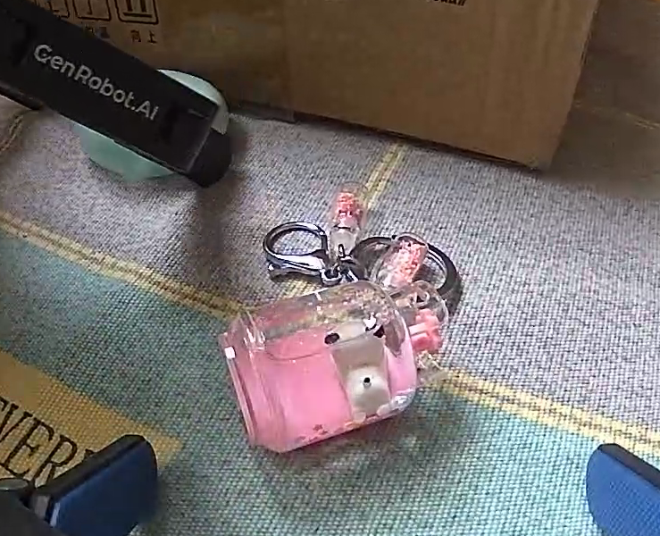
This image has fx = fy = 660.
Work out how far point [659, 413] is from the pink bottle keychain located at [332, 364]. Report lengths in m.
0.091
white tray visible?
no
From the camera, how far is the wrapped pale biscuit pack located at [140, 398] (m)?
not visible
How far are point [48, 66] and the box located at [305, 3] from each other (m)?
0.104
